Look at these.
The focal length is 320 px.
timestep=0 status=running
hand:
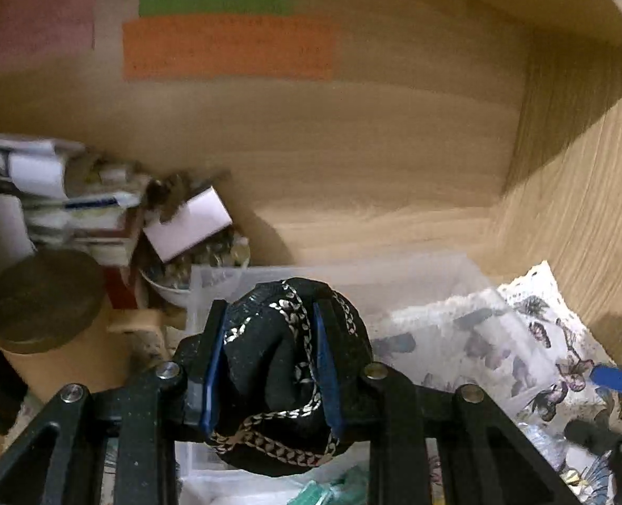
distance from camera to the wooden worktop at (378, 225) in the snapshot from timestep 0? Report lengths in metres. Approx. 0.42 m
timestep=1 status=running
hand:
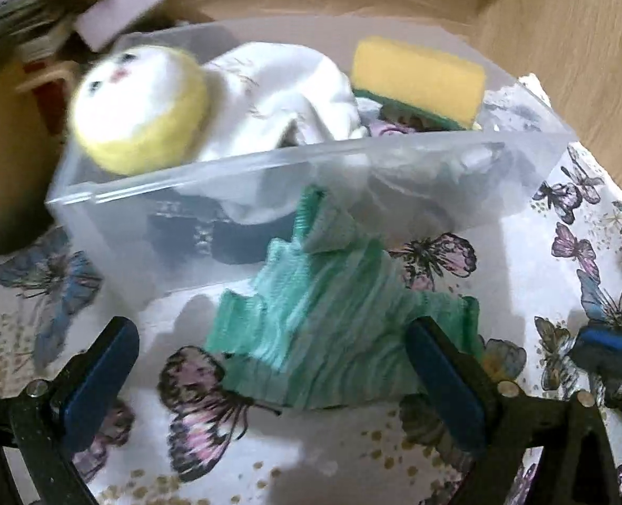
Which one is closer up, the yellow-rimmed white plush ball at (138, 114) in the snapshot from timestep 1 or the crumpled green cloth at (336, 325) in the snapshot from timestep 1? The yellow-rimmed white plush ball
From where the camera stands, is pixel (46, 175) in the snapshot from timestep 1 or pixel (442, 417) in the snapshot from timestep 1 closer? Pixel (442, 417) in the snapshot from timestep 1
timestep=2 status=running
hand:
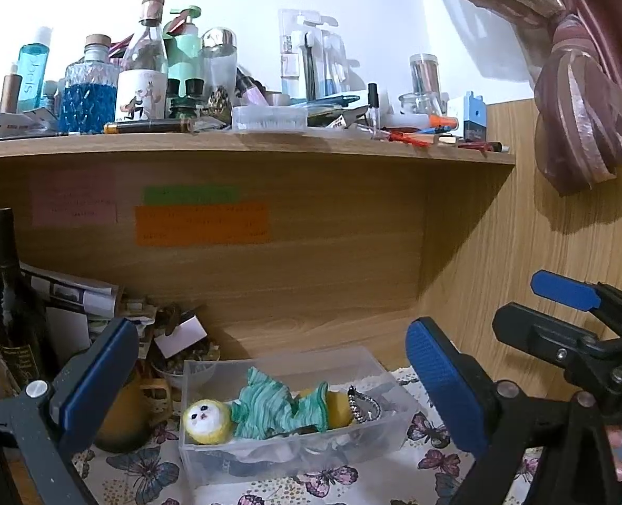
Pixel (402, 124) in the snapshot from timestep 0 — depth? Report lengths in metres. Approx. 0.35 m
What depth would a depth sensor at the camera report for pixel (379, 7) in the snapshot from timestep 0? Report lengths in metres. Approx. 0.26 m
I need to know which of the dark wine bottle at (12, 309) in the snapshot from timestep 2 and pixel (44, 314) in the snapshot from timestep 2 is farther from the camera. Pixel (44, 314) in the snapshot from timestep 2
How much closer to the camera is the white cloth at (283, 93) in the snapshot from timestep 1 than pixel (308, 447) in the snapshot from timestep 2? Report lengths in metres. 0.17 m
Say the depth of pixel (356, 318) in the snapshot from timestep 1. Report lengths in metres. Approx. 0.11 m
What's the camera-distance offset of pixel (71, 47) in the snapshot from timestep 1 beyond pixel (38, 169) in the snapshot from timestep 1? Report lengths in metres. Approx. 0.03 m
